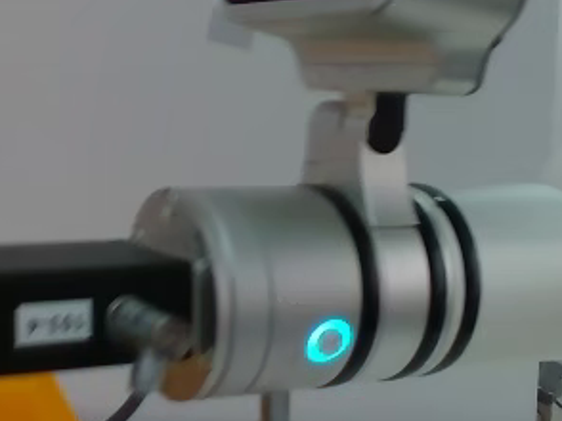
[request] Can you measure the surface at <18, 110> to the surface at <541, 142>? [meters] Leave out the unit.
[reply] 0.337
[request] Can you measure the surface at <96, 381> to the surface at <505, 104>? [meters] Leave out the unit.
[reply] 0.323
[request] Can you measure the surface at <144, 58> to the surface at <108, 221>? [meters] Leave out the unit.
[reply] 0.109
